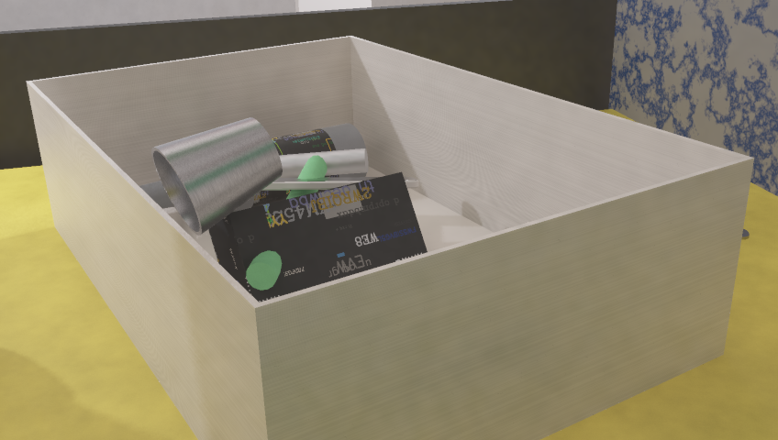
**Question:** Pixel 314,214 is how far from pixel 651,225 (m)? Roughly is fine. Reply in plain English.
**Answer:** Best guess: 0.28 m.

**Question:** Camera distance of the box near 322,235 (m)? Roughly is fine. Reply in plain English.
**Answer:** It's roughly 0.72 m from the lens.

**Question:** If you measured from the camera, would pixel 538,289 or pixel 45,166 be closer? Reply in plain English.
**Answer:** Closer: pixel 538,289

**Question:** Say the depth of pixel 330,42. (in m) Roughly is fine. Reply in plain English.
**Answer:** It's roughly 1.08 m from the lens.

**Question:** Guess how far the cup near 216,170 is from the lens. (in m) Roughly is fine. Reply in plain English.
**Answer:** The camera is 0.64 m from the cup near 216,170.

